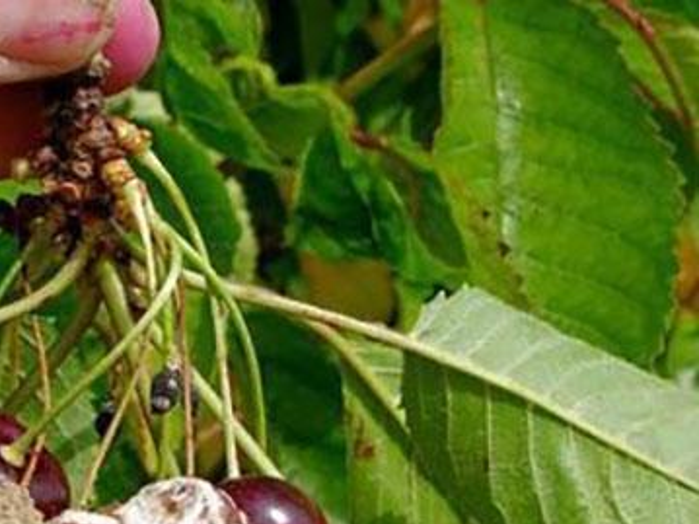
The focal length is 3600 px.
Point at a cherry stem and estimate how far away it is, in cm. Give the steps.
Position in the image: (213, 275)
Opposite edges: (150, 150), (267, 439)
Size in the image = sqrt((267 - 150)**2 + (439 - 150)**2) = 312 px
True size ~ 4.1 cm
Depth = focal length * true size / size in the image = 3600 * 4.1 / 312 = 47.3 cm
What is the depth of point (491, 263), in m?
0.564
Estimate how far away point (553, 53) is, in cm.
57.9
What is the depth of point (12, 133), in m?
0.540
